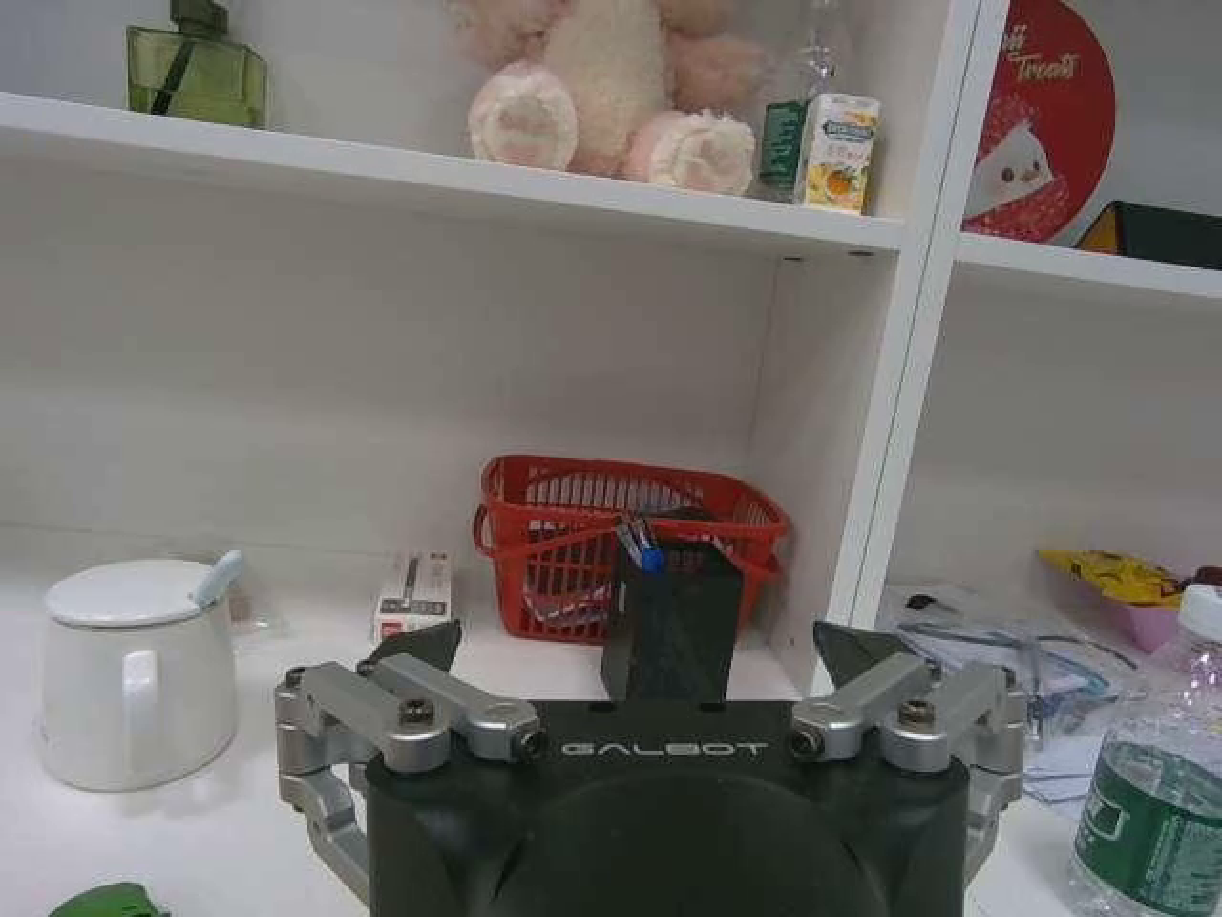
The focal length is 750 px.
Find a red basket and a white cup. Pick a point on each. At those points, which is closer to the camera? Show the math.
Red basket: pixel (566, 558), depth ≈ 57.2 cm
White cup: pixel (138, 663), depth ≈ 36.1 cm
Compare the depths: 36.1 < 57.2
Closer: white cup
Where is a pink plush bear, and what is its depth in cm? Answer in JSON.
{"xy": [608, 86], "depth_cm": 53.5}
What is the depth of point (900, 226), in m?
0.476
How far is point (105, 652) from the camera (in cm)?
36.4
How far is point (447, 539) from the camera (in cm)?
74.4
